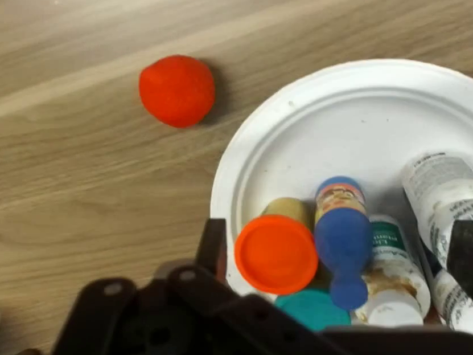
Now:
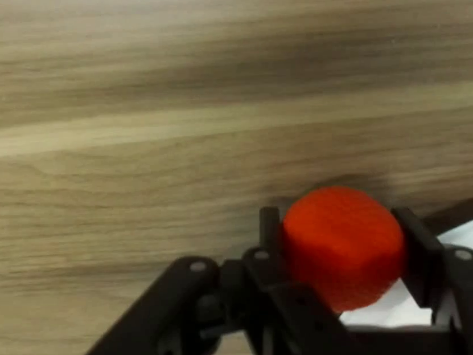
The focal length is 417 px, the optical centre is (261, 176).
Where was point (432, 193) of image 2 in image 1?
[256, 94]
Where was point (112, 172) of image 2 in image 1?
[67, 113]
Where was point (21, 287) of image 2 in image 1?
[31, 203]
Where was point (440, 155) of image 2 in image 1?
[251, 67]
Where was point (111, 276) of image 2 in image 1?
[80, 187]
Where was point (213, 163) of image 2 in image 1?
[120, 97]
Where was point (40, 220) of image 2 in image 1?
[34, 152]
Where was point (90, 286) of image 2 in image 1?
[70, 197]
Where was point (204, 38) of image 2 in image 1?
[97, 20]
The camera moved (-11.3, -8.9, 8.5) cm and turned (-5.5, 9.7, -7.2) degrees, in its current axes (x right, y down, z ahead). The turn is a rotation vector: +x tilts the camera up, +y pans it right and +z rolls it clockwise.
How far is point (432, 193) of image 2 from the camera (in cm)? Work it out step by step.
Same point in image 1: (256, 94)
Lens distortion: small
Corrected for the turn = (256, 94) rotated by (5.5, -9.7, 7.2) degrees = (197, 45)
Shift in x = 197 - 432 = -235 px
Pixels from centre = 197 - 261 = -64 px
Depth = (focal length * move right - pixels from centre * move ahead) / shift = (417 * (-11.3) - (-64) * 8.5) / (-235) = (-4712.1 - (-544)) / (-235) = -4168.1 / (-235) = 17.7 cm
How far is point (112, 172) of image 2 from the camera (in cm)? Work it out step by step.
Same point in image 1: (67, 113)
Lens distortion: small
Corrected for the turn = (67, 113) rotated by (5.5, -9.7, 7.2) degrees = (-19, 31)
Shift in y = 31 - 172 = -141 px
Pixels from centre = 31 - 176 = -145 px
Depth = (focal length * move down - pixels from centre * move ahead) / shift = (417 * (-8.9) - (-145) * 8.5) / (-141) = (-3711.3 - (-1232.5)) / (-141) = -2478.8 / (-141) = 17.6 cm
